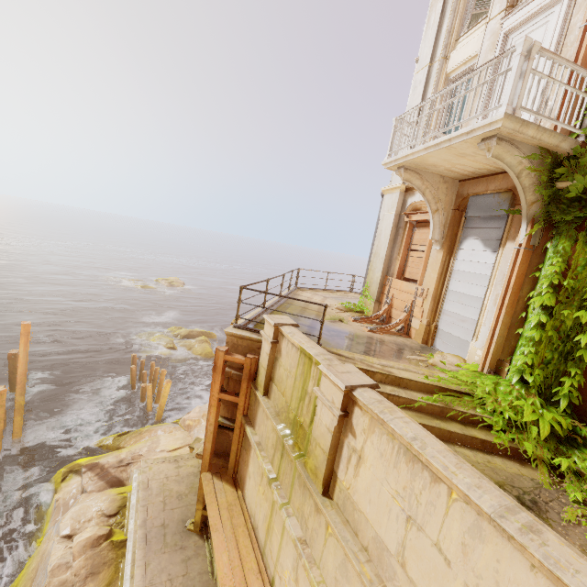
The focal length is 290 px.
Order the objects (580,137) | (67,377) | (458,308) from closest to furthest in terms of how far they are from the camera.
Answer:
1. (580,137)
2. (458,308)
3. (67,377)

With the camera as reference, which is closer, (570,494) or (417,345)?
(570,494)

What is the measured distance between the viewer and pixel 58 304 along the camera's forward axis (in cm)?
3253

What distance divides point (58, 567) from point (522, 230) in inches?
513

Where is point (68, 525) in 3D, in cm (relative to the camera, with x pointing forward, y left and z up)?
(846, 649, -668)

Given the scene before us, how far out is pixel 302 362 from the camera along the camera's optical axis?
4.78 m

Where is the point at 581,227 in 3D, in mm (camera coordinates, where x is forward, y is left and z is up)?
(5113, -5025, 1158)

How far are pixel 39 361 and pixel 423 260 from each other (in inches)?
990

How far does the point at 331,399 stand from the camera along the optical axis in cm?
376

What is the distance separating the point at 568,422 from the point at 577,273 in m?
2.52

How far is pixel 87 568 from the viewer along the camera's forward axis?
7.22 m

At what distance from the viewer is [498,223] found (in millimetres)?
6840

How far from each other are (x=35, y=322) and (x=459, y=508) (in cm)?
3485

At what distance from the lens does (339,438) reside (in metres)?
3.69

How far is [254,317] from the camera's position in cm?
773

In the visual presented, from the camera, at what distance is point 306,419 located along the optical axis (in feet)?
14.8

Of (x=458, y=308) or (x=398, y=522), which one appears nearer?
(x=398, y=522)

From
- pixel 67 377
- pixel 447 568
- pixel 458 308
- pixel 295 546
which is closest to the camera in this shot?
pixel 447 568

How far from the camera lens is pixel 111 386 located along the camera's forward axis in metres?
19.0

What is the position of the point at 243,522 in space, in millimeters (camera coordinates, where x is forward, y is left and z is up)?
(5742, 978, -4477)

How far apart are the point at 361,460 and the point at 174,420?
48.0 feet

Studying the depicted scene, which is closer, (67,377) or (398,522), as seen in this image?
(398,522)

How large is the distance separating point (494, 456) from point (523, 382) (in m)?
1.70
